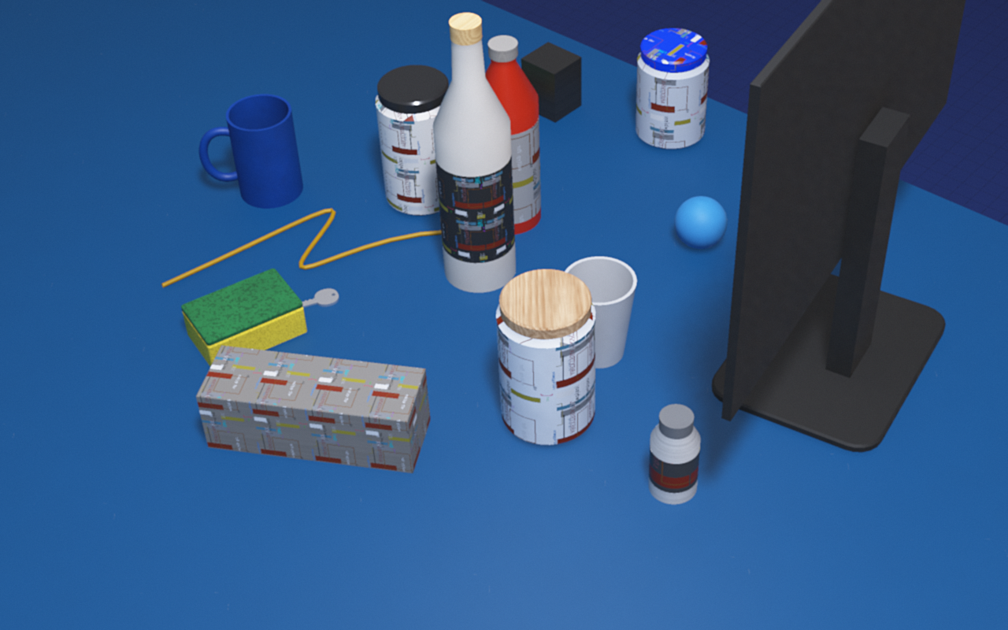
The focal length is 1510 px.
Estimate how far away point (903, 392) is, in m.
1.43
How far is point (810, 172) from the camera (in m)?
1.19
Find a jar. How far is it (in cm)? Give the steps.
Position in the image: (672, 88)
Opposite edges: (670, 149), (674, 28)
Span in the image = sqrt((674 - 670)^2 + (149 - 28)^2) = 121 px
Actual span ≈ 13.6 cm
Depth = focal length * actual span / span in the image = 1510 * 13.6 / 121 = 169.7 cm
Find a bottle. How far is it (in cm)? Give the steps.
Position in the image: (674, 456)
Opposite edges: (650, 452), (699, 455)
Span in the image = sqrt((699 - 650)^2 + (455 - 452)^2) = 49 px
Actual span ≈ 4.2 cm
Depth = focal length * actual span / span in the image = 1510 * 4.2 / 49 = 129.4 cm
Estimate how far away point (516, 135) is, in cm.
156.1
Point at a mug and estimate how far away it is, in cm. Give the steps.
Position in the image: (260, 151)
Opposite edges: (240, 99), (257, 207)
Span in the image = sqrt((257 - 240)^2 + (207 - 99)^2) = 109 px
Actual span ≈ 12.1 cm
Depth = focal length * actual span / span in the image = 1510 * 12.1 / 109 = 167.6 cm
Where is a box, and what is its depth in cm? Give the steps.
Position in the image: (315, 408)
Opposite edges: (198, 393), (429, 422)
Span in the image = sqrt((429 - 198)^2 + (422 - 393)^2) = 233 px
Actual span ≈ 21.4 cm
Depth = focal length * actual span / span in the image = 1510 * 21.4 / 233 = 138.7 cm
